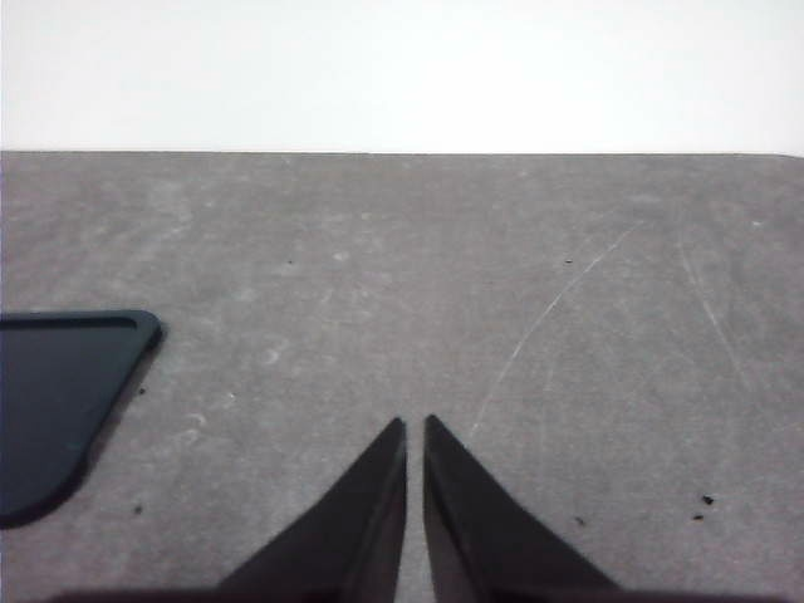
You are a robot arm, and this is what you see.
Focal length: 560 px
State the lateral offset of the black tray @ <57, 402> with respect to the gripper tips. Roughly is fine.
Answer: It comes to 0.19 metres to the left.
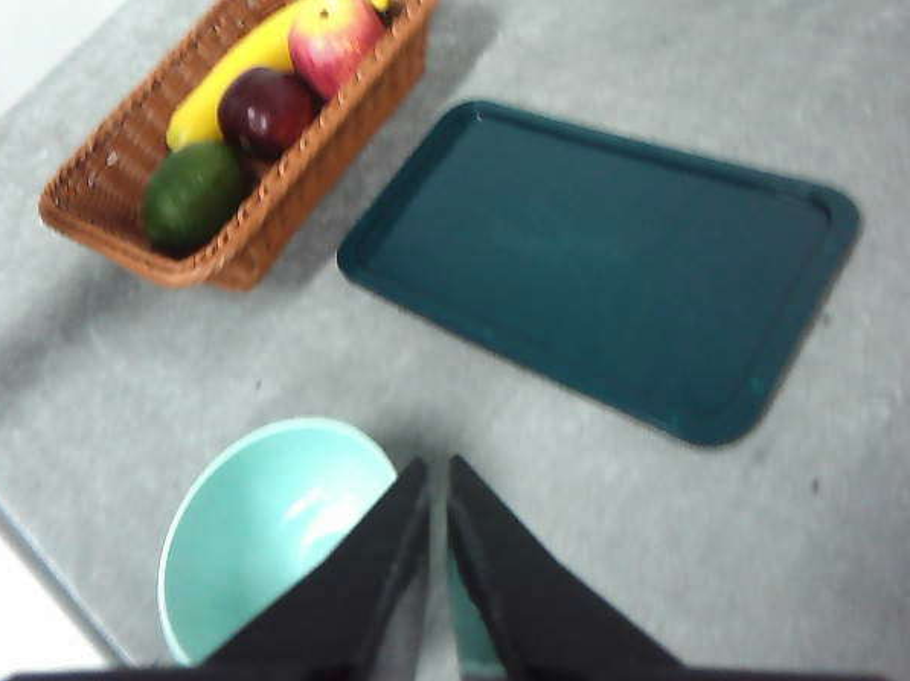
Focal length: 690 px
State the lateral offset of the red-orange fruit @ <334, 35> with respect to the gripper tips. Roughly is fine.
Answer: It comes to 0.07 metres to the left.
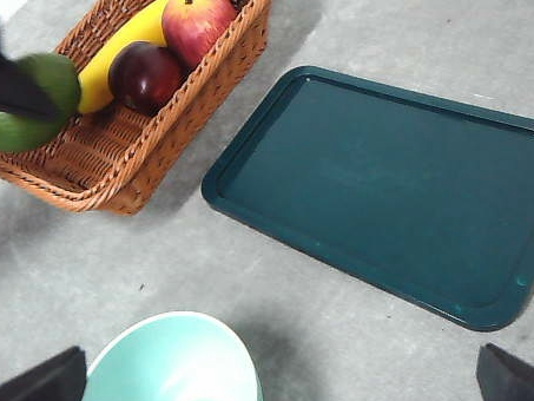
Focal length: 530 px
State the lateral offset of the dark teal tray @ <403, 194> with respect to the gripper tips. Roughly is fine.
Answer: It comes to 0.09 metres to the right.
